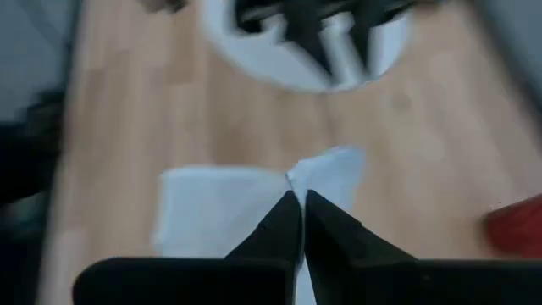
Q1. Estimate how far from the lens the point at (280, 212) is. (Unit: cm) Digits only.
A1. 8.2

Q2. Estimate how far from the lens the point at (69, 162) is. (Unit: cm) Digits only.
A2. 36.3

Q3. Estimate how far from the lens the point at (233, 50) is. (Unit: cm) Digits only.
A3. 44.4

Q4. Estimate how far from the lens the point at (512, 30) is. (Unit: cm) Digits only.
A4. 49.9

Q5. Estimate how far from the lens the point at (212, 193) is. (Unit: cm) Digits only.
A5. 35.9

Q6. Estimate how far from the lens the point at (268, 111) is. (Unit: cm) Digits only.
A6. 40.7

